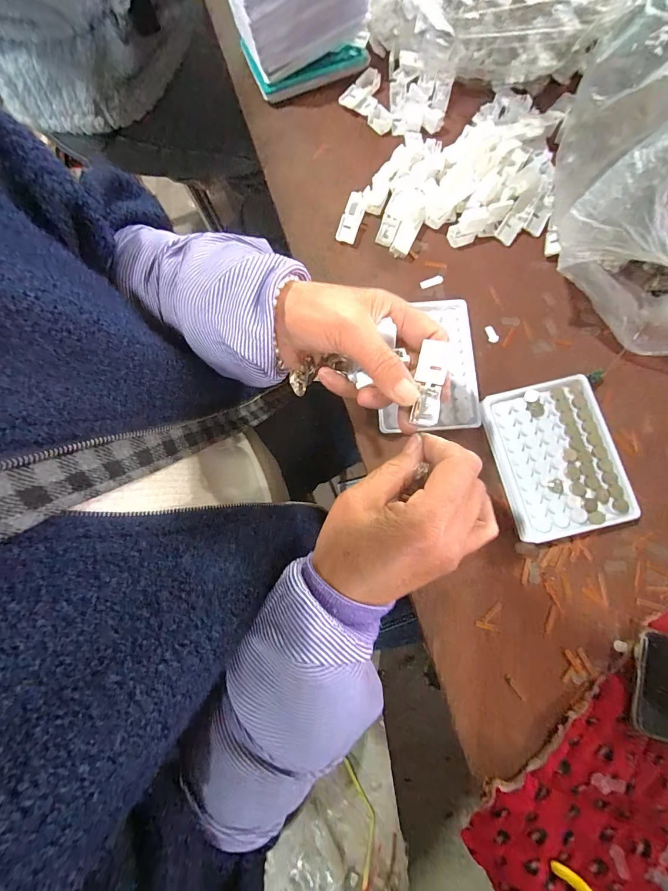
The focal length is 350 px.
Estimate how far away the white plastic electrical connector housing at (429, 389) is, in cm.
23.7
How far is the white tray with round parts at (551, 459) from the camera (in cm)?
31.6
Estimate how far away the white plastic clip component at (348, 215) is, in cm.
37.6
